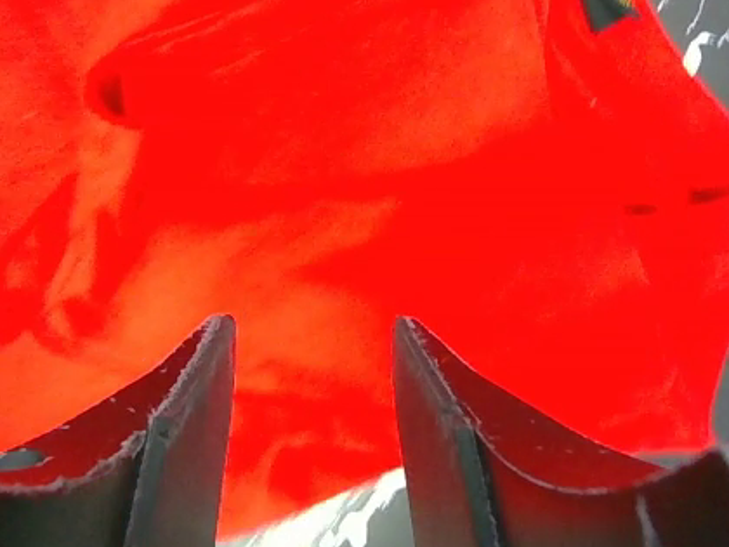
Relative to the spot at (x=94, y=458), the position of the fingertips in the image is higher.
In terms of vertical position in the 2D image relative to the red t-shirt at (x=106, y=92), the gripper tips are further down.
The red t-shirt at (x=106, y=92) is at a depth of 188 mm.
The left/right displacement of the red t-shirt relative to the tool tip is 57 mm to the left.
